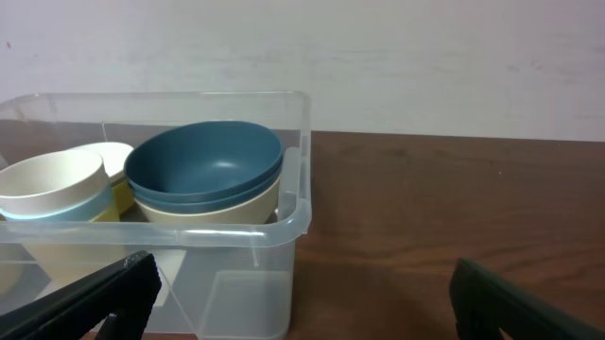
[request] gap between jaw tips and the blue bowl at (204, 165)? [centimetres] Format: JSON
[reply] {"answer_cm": 33.3}
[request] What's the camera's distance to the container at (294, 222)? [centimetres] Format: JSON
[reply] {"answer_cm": 16.6}
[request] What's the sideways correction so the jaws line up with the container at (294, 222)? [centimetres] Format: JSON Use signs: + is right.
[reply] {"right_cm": -0.3}
